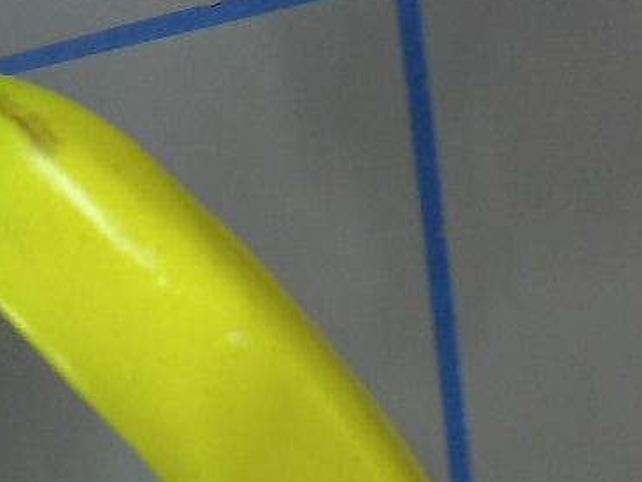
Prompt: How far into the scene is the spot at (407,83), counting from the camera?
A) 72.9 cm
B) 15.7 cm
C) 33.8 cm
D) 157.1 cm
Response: C

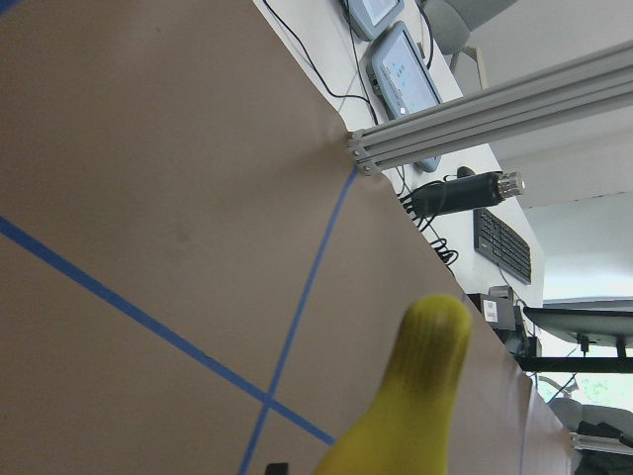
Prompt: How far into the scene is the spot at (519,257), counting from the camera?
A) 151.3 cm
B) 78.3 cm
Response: A

